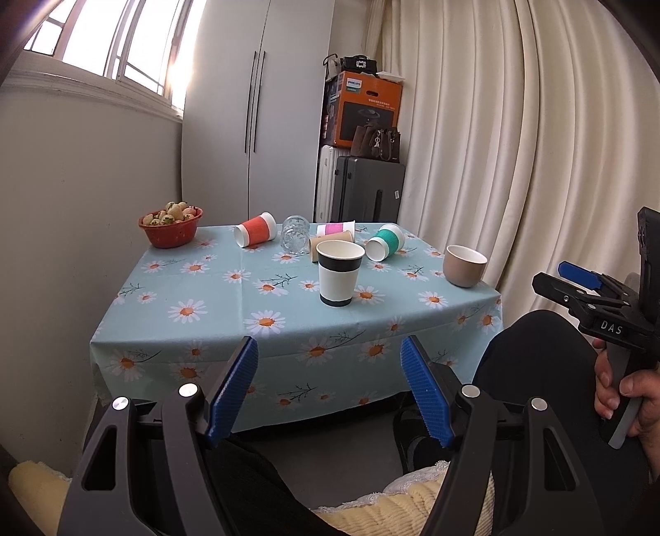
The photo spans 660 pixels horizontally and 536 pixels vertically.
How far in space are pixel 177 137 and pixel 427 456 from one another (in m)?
2.077

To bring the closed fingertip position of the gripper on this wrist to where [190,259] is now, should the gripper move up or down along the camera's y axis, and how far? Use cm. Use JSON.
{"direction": "up", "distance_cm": 7.2}

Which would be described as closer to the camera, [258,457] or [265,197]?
[258,457]

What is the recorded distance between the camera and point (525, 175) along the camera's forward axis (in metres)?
0.707

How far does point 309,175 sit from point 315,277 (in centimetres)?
153.6

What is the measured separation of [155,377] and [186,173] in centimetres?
168.4

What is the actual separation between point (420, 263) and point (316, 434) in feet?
1.735

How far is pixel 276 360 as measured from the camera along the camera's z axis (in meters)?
0.359

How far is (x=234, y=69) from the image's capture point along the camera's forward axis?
1240 mm

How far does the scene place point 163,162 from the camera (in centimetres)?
116.4

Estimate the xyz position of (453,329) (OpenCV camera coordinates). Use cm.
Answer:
(25.3, 11.1, 47.8)

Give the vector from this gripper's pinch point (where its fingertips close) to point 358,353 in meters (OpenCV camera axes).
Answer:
(0.045, 0.093, 0.278)

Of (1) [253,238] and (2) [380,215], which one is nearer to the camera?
(1) [253,238]

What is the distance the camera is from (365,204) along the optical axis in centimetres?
151.8

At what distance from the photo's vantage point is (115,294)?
2.312ft

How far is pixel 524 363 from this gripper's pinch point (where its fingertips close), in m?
0.278

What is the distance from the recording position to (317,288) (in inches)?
18.20

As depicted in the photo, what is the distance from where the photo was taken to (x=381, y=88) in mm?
1350

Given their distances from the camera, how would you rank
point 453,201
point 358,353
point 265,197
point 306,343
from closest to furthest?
point 306,343 < point 358,353 < point 453,201 < point 265,197

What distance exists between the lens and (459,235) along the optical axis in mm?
1156

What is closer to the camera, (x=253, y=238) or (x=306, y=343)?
(x=306, y=343)

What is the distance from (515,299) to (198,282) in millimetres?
1127

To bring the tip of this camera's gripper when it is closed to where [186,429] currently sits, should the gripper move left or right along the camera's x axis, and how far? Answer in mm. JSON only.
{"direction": "left", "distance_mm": 41}

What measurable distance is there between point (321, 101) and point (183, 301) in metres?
1.785

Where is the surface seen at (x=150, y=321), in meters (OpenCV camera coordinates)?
(-0.279, 0.070, 0.316)

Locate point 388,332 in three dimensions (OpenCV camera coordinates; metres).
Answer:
(0.094, 0.094, 0.409)

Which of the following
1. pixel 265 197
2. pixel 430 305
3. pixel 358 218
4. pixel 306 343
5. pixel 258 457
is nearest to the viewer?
pixel 258 457
